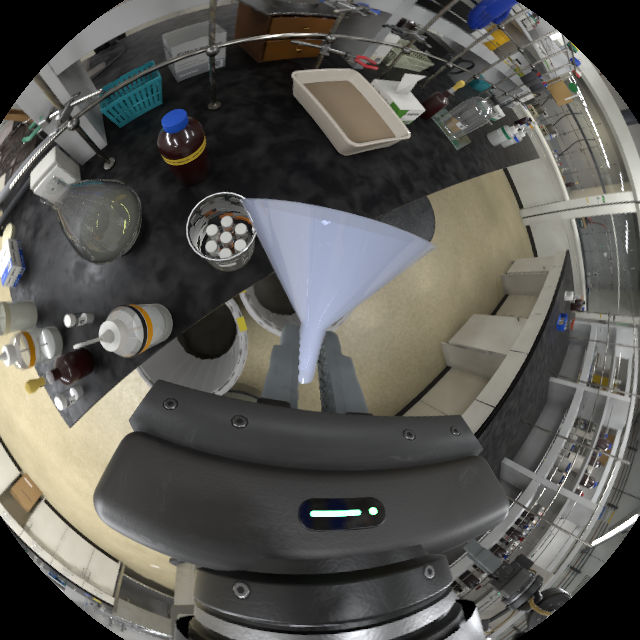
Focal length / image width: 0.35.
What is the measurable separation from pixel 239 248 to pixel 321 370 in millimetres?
272

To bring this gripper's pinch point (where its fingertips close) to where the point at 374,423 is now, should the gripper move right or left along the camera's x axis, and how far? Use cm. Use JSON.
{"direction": "right", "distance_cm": 2.5}

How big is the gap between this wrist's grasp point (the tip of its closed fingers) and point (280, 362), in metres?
0.050

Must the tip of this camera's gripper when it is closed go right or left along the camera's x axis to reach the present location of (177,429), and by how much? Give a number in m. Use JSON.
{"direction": "left", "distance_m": 0.028}

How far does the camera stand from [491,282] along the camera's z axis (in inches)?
70.94

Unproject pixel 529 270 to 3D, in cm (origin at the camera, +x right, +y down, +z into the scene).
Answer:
(207.9, -49.1, 151.9)

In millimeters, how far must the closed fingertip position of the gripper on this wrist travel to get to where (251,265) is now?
290

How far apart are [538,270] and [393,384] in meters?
1.842

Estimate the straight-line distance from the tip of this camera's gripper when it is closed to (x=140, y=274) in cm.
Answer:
38.6

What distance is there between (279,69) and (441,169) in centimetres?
57.2

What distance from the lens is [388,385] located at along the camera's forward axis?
147.6 cm

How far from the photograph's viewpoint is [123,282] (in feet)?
1.030

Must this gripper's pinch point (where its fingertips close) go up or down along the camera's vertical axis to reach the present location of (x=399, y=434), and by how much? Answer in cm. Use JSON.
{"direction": "down", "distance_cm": 2.1}

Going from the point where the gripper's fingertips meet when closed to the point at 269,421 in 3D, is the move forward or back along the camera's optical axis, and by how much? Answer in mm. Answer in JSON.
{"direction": "back", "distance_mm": 96}

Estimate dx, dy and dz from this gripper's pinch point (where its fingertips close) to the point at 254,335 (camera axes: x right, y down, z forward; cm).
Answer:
(-34.4, 6.9, 102.7)

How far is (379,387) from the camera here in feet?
4.770

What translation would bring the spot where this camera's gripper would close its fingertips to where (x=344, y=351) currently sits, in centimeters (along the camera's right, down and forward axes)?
(15.5, 17.6, 119.6)

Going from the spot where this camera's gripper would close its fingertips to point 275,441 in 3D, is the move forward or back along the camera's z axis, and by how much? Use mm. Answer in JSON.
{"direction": "back", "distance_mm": 101}

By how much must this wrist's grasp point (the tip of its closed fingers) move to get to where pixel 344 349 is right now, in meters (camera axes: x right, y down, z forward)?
(0.155, 0.164, 1.195)

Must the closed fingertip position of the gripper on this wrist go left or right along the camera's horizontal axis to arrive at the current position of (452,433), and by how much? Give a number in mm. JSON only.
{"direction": "right", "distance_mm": 54}
